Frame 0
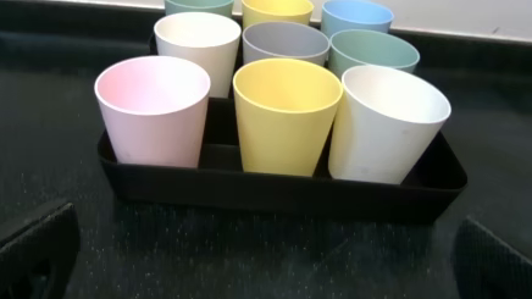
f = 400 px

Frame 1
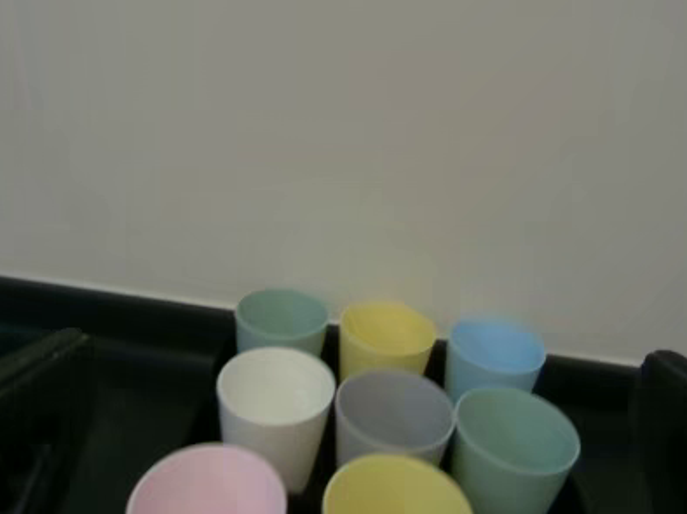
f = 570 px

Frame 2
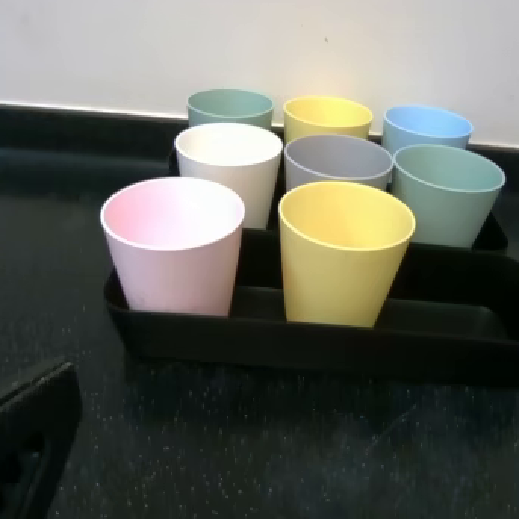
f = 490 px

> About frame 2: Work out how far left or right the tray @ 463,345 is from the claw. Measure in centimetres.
Right by 8.9 cm
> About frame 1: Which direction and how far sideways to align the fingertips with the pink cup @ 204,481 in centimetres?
Left by 8.2 cm
